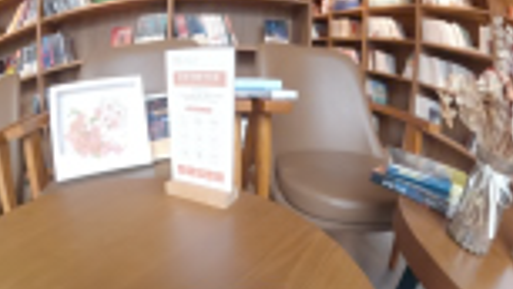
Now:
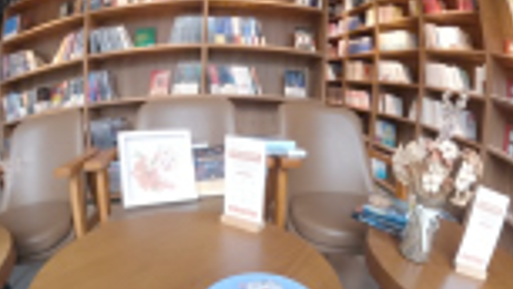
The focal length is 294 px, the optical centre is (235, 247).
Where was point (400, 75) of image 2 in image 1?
[393, 31]
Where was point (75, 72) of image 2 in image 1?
[29, 39]
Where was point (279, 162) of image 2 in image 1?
[260, 107]
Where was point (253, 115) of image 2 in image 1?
hidden
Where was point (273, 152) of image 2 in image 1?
[250, 93]
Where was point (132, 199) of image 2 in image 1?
[67, 170]
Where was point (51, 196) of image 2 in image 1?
out of view
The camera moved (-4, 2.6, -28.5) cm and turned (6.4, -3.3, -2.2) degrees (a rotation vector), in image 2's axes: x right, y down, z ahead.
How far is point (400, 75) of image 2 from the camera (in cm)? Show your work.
In image 1: (393, 31)
Lens distortion: too large to triangulate
Depth by eye ≈ 209.8 cm
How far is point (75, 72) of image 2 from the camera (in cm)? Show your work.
In image 1: (29, 39)
Lens distortion: too large to triangulate
Depth by eye ≈ 173.9 cm
